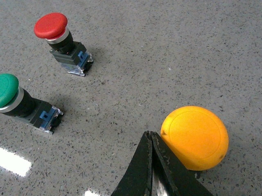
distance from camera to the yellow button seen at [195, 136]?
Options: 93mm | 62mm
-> 93mm
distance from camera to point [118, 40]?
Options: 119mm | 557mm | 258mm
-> 258mm
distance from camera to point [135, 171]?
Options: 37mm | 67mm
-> 67mm
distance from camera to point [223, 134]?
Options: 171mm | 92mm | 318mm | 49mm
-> 92mm
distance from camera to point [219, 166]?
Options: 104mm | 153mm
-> 153mm
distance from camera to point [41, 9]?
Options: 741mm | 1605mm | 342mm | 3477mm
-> 342mm
